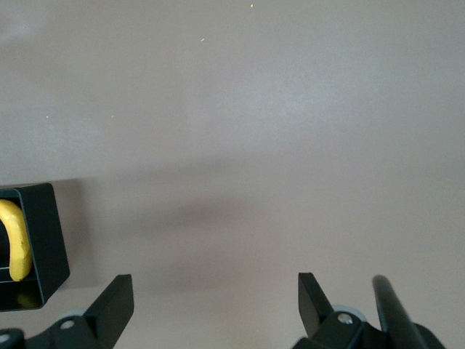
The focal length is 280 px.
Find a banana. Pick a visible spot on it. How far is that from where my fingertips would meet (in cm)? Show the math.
Where the fingertips would meet: pixel (215, 278), depth ≈ 16.4 cm
Banana: pixel (16, 247), depth ≈ 54.0 cm
Ahead = object depth - fingertip depth = 54.0 - 16.4 = 37.6 cm
Right of the fingertips ≈ -41.2 cm
Down from the fingertips ≈ 8.0 cm
Distance = sqrt(ahead^2 + right^2 + down^2) = sqrt(37.6^2 + (-41.2)^2 + 8.0^2) = 56.3 cm
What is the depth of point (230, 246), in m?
0.611
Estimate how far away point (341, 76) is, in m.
0.549
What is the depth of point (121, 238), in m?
0.615
